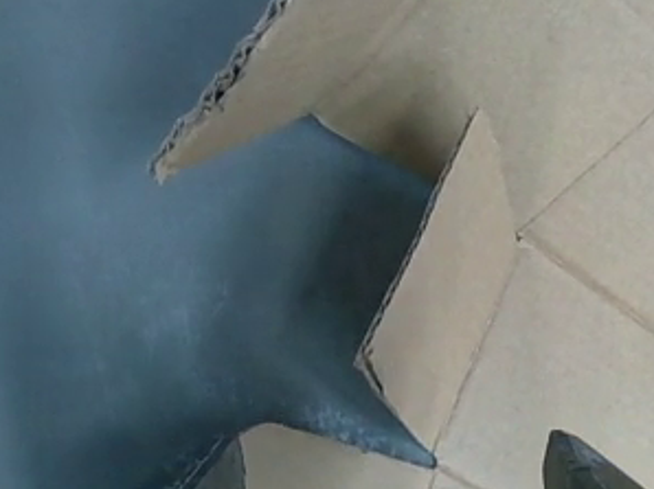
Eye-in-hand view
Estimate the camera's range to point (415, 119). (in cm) roughly 18.3 cm
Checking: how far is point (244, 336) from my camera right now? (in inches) roughly 6.8 in
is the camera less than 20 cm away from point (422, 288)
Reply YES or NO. YES
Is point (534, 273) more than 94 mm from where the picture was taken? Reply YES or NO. YES
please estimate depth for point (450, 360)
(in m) roughly 0.183 m
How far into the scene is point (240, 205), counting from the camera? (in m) roughly 0.176 m
